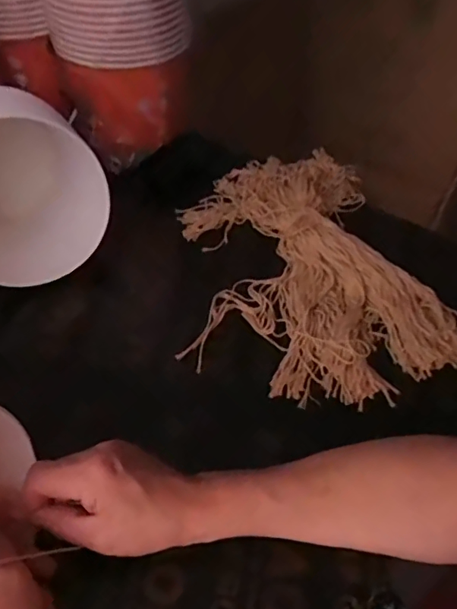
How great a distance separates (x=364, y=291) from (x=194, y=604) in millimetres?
334

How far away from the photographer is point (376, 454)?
339mm

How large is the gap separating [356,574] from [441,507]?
0.08 metres

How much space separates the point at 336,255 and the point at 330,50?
0.89 metres

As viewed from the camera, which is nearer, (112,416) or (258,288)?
(112,416)

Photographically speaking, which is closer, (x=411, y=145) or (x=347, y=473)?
(x=347, y=473)

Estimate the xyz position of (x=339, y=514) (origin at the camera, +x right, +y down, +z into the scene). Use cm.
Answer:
(7.4, 14.0, 33.0)

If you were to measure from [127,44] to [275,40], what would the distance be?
72.8 centimetres

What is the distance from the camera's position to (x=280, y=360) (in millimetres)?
484

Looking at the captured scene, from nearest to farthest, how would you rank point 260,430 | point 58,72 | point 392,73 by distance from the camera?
point 260,430 → point 58,72 → point 392,73

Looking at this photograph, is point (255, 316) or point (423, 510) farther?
point (255, 316)

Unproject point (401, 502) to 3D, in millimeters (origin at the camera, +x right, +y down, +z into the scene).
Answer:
(112, 129, 324)

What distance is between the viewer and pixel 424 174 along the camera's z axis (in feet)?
3.84

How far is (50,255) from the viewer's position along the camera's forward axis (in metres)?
0.55

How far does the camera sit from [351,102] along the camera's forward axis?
1298 mm

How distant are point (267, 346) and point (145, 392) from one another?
12.4cm

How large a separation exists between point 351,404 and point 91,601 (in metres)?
0.26

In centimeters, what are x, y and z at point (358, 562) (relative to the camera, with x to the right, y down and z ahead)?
(9.2, 18.2, 34.7)

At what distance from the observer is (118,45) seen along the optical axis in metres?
0.62

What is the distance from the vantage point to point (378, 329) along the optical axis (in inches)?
19.84

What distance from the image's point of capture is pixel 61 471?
0.32 meters

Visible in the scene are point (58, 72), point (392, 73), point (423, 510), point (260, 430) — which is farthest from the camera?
point (392, 73)

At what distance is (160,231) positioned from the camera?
2.457 ft
